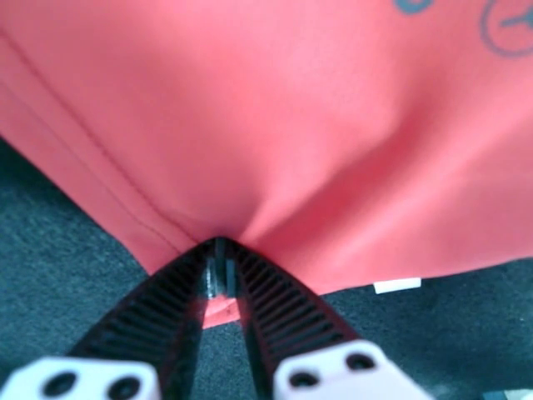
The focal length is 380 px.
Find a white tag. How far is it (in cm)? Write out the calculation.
Position in the image: (396, 287)
Edges: (374, 288), (420, 282)
Size in the image = sqrt((420 - 374)^2 + (288 - 282)^2) = 46 px
True size: about 1.7 cm
Distance from the camera = focal length * true size / size in the image = 380 * 1.7 / 46 = 14.0 cm
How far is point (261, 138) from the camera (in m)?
0.116
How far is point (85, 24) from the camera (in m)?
0.102
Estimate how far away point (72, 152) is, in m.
0.125
